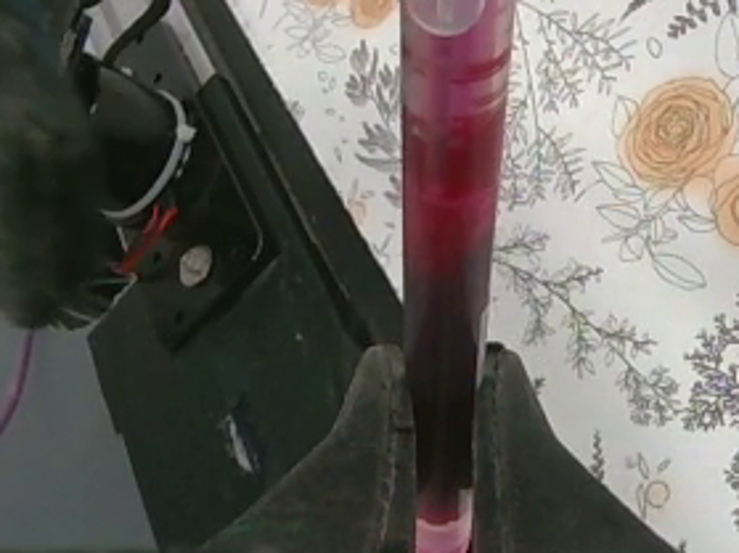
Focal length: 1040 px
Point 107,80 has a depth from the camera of 469 mm.
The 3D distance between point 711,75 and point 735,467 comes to 127 mm.
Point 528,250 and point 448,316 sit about 247 mm from each other.
